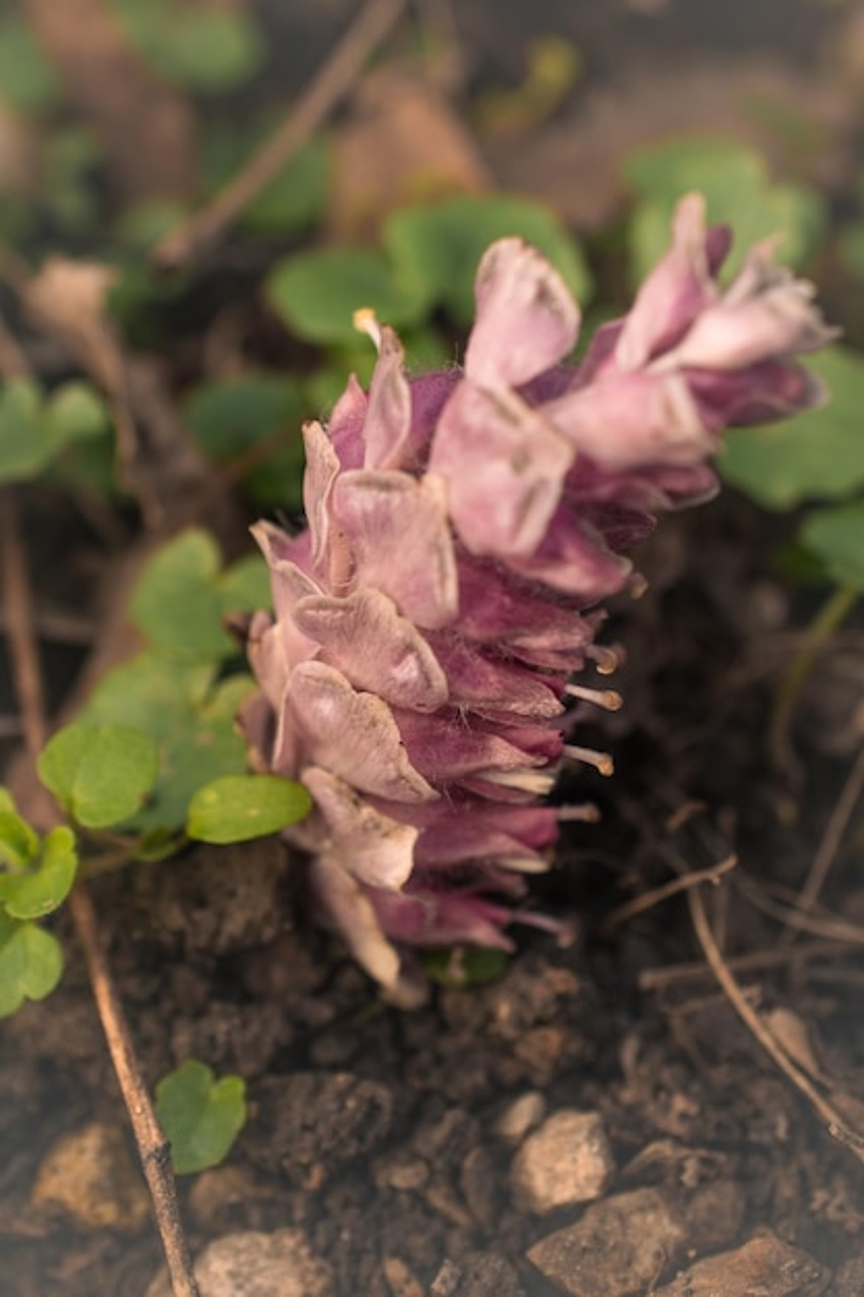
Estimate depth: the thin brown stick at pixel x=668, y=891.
The depth is 197 millimetres.
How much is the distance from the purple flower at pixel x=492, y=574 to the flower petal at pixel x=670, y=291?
24 millimetres or so.
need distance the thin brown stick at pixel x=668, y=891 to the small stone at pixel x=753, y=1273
Around 37 millimetres.
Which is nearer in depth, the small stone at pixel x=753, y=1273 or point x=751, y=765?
The closer one is the small stone at pixel x=753, y=1273.
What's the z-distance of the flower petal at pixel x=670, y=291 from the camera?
Around 148 millimetres.
